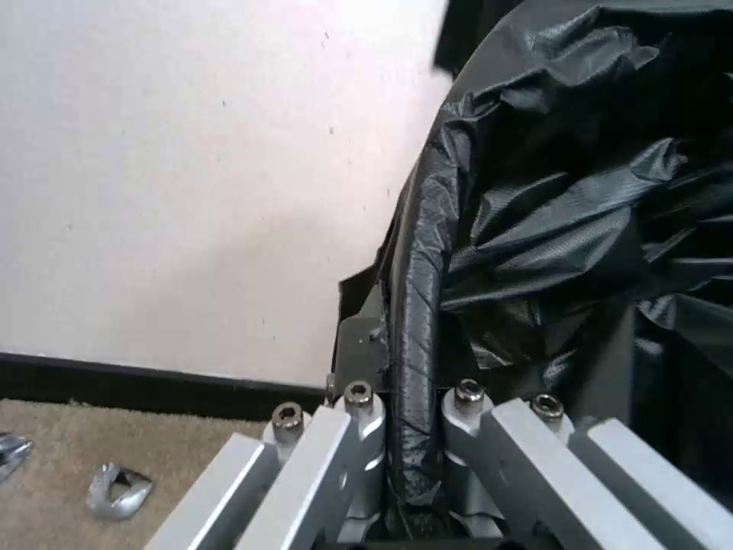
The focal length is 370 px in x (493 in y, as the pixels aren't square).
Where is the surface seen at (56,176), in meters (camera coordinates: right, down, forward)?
(-0.323, -0.081, 0.379)

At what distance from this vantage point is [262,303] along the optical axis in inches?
18.79

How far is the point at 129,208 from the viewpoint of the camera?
0.40 m

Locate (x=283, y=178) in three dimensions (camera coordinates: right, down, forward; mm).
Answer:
(-94, -86, 417)

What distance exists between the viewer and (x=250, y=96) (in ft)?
1.24

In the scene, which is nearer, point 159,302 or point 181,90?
point 181,90

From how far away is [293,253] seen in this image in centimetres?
45.5

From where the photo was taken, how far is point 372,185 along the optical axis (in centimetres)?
43.5

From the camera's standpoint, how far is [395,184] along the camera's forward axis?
1.440 ft

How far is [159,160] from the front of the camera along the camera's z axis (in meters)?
0.39

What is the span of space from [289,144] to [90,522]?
38.2 cm

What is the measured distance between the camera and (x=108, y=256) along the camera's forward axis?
0.42 meters

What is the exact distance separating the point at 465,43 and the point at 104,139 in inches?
14.88

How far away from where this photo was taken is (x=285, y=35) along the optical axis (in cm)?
36.0

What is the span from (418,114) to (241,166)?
0.20 m

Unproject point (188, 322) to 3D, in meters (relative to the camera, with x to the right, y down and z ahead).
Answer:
(-0.229, 0.041, 0.471)

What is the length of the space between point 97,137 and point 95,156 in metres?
0.02

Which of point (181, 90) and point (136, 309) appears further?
point (136, 309)

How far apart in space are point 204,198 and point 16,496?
1.048ft

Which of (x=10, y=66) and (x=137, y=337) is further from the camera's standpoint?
(x=137, y=337)

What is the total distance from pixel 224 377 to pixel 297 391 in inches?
4.05
